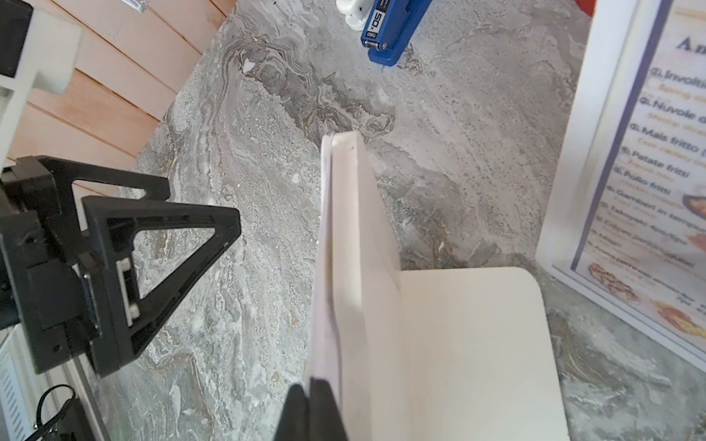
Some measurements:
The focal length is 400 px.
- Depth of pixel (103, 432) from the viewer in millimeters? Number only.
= 434
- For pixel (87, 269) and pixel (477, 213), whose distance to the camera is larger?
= pixel (477, 213)
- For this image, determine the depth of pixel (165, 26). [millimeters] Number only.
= 545
